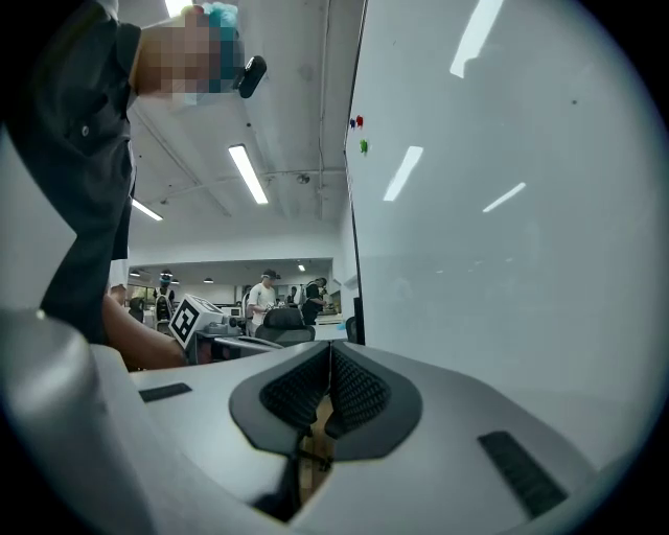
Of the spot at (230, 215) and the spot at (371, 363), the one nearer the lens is the spot at (371, 363).
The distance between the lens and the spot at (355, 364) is 0.07 metres.
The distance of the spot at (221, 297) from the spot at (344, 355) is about 4.62 metres.
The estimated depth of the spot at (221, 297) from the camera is 3.57 metres.
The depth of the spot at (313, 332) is 1.25 metres.
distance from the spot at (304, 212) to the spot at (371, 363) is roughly 3.67 metres
